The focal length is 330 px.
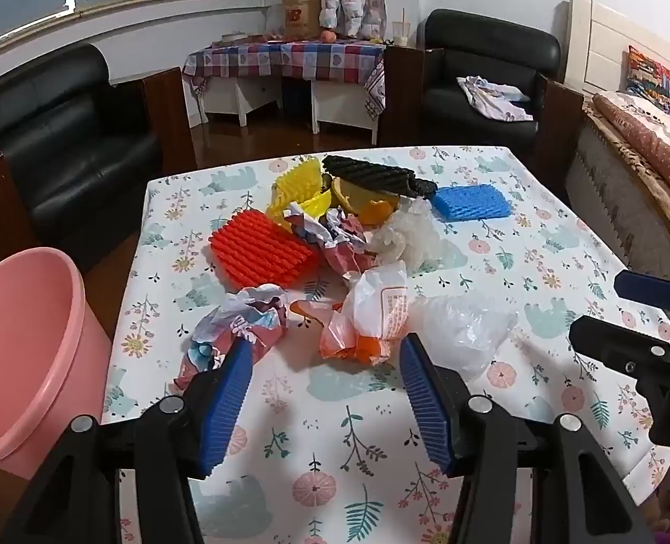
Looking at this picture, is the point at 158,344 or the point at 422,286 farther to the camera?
the point at 422,286

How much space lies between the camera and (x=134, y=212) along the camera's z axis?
1.023 metres

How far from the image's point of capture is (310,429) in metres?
0.171

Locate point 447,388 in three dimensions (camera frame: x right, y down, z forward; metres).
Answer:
(0.032, 0.033, 0.085)

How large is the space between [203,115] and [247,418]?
2.284 meters

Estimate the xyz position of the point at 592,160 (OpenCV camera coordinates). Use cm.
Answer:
(96.1, -39.9, 87.0)

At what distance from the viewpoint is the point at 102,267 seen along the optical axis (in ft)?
3.082

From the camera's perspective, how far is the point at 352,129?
1768 mm

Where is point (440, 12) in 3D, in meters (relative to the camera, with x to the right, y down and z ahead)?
(0.627, -1.493, 1.370)

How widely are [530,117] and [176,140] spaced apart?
1.446 metres

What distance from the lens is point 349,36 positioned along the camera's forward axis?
1.544m

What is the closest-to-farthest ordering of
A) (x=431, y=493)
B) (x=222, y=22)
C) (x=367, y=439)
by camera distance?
(x=431, y=493) < (x=367, y=439) < (x=222, y=22)

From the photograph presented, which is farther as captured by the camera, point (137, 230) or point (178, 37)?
point (178, 37)

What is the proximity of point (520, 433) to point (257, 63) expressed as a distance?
1.914m

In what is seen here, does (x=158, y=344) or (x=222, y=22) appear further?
(x=222, y=22)

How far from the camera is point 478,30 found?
1.293 m

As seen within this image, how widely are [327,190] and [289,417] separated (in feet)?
0.692

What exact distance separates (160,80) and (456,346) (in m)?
1.215

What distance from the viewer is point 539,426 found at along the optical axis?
69 mm

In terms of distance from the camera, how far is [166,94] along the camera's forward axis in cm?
93.1

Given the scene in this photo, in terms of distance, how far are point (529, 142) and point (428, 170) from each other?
105.0cm

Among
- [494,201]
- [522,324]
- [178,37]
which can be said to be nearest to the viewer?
[522,324]

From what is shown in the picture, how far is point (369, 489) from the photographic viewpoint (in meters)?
0.144
